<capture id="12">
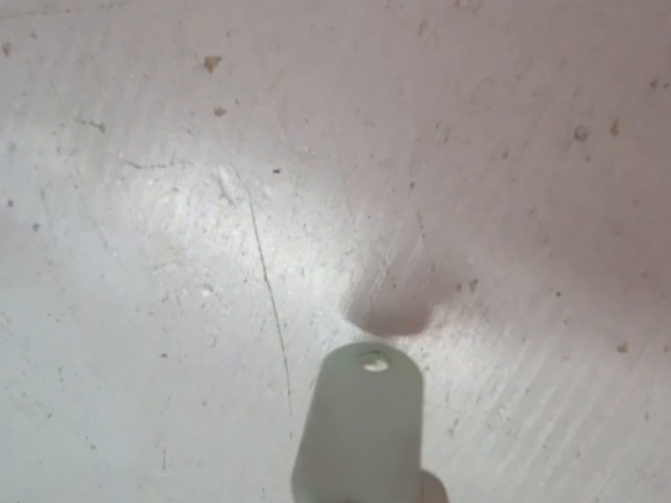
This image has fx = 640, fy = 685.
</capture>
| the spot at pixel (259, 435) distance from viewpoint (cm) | 16.5 |
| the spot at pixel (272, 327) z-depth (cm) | 15.3 |
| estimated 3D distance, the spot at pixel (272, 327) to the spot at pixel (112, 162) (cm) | 5.1 |
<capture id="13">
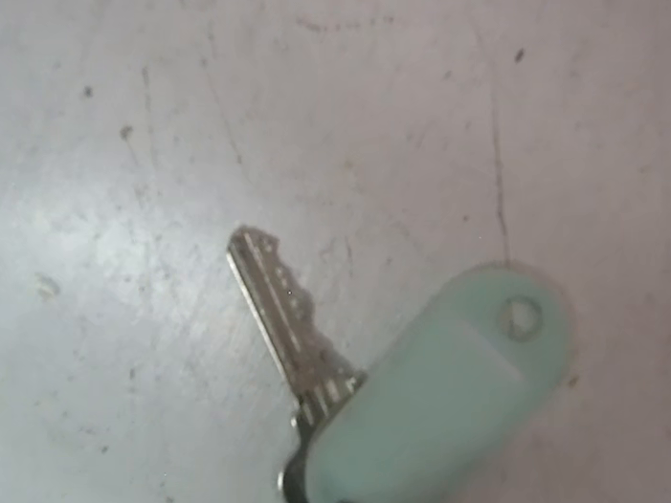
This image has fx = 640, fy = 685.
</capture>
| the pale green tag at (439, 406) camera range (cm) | 10.1 |
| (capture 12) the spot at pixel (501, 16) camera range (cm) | 11.9 |
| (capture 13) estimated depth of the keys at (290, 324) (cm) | 10.3 |
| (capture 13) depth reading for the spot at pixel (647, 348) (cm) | 9.7 |
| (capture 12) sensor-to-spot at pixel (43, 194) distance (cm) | 15.2 |
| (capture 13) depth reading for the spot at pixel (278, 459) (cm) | 10.9 |
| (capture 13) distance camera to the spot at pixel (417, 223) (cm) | 9.7 |
